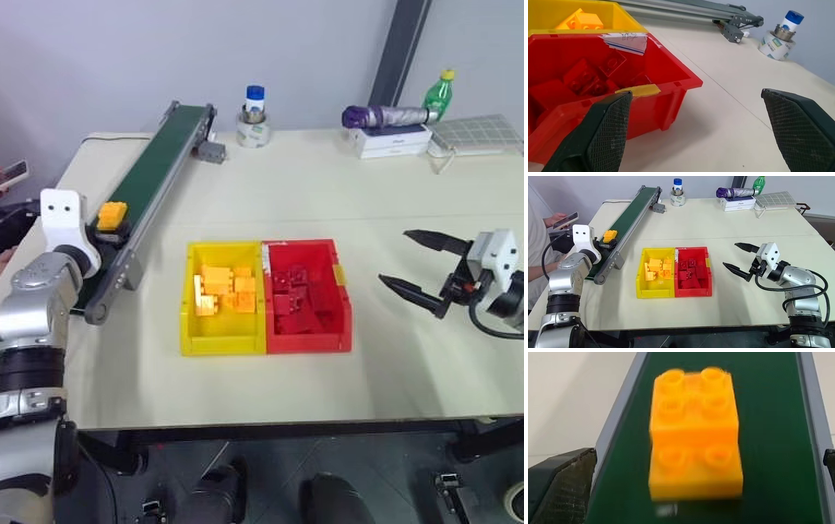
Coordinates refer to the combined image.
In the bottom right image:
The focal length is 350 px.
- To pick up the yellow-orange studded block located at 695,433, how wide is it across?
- 2.9 cm
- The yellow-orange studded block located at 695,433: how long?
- 4.6 cm
